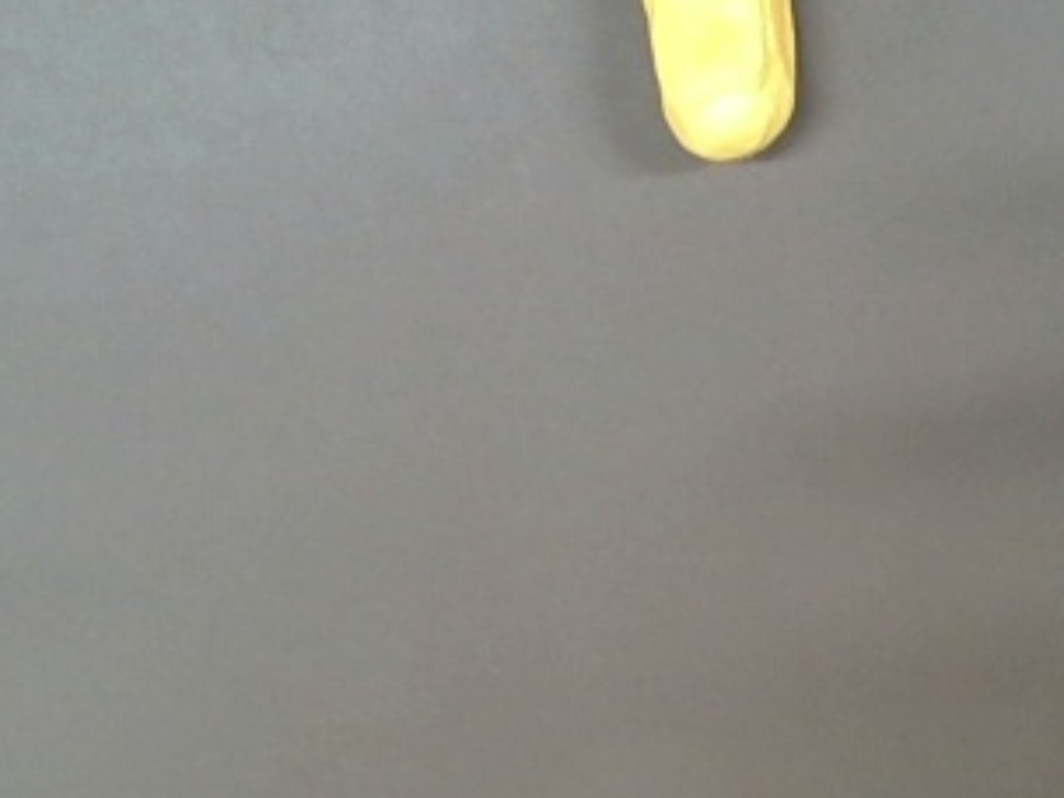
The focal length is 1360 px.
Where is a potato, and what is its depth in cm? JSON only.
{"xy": [719, 33], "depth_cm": 51.2}
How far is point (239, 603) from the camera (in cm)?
61.3
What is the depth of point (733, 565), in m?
0.601
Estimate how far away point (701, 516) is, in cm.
59.8
